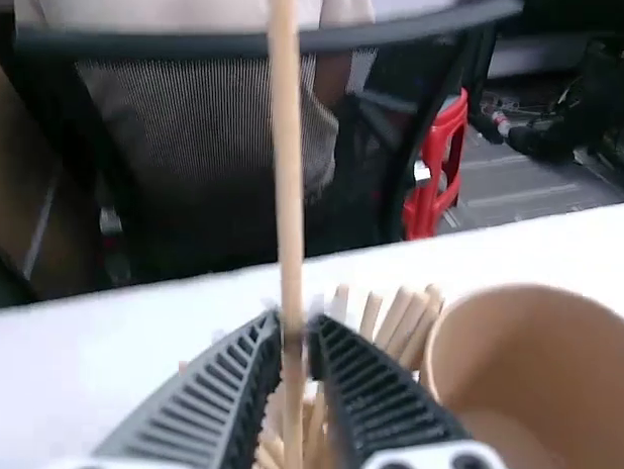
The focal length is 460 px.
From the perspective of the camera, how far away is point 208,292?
374 millimetres

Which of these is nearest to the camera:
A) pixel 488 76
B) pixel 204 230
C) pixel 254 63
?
pixel 254 63

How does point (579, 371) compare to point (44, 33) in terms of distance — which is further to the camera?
point (44, 33)

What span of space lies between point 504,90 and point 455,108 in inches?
28.33

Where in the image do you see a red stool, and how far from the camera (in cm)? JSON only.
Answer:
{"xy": [439, 161], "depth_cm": 112.9}

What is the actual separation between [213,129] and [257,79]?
0.074 meters

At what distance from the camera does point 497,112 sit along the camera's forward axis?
158.5 centimetres

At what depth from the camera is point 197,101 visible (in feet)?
1.467

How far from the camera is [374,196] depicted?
0.668m

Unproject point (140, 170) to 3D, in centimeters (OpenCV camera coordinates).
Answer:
(-19.2, -7.2, 50.9)

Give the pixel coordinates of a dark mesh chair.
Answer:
(218, 121)

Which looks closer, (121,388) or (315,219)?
(121,388)

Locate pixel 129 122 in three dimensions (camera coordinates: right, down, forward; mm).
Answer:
(-183, -112, 455)

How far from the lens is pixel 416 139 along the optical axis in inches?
23.89

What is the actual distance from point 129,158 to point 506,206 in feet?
3.588

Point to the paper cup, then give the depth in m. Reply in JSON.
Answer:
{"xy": [535, 364], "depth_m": 0.185}

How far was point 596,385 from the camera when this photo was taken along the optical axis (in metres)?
0.170

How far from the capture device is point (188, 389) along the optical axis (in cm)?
9.4

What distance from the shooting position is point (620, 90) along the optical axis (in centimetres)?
135.0

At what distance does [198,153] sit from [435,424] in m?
0.457
